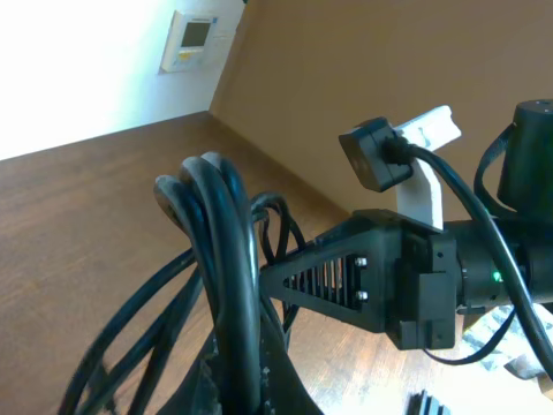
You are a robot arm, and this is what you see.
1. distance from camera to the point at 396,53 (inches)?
That's 31.0 inches.
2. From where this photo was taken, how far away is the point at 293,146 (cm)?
96.5 centimetres.
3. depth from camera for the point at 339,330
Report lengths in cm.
Somewhere near 63.4 centimetres.
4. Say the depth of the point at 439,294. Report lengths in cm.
Around 20.7 centimetres.
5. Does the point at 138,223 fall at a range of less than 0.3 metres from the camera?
No
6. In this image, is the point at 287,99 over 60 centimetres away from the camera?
Yes
